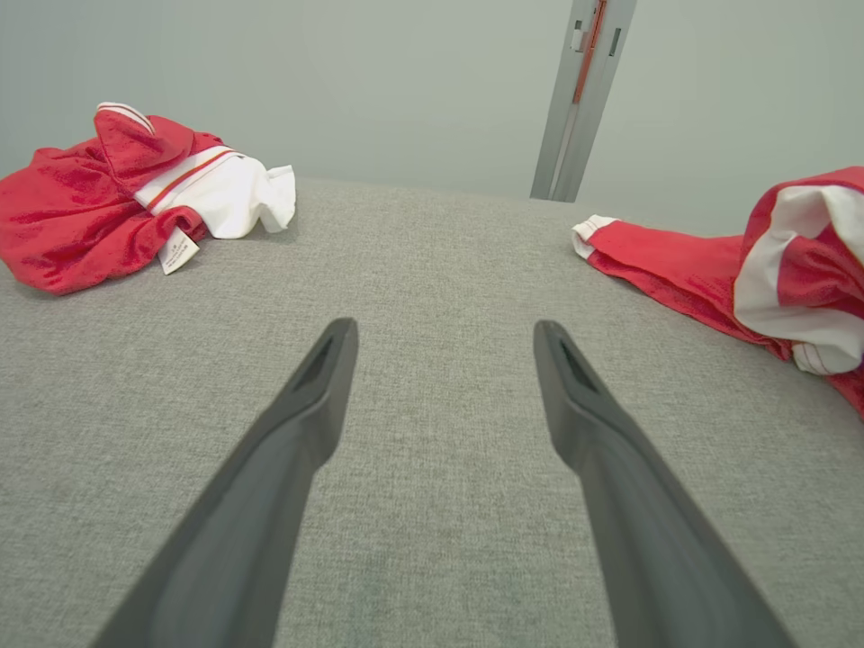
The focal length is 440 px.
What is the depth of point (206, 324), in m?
0.24
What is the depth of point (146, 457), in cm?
18.0
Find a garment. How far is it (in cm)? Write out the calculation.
Location: (149, 185)
Opposite edges: (112, 104), (157, 253)
Apparent size = sqrt((157 - 112)^2 + (253 - 104)^2) = 156 px
Actual size: about 10.0 cm
Distance = focal length * actual size / apparent size = 440 * 10.0 / 156 = 28.2 cm
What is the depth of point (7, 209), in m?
0.26
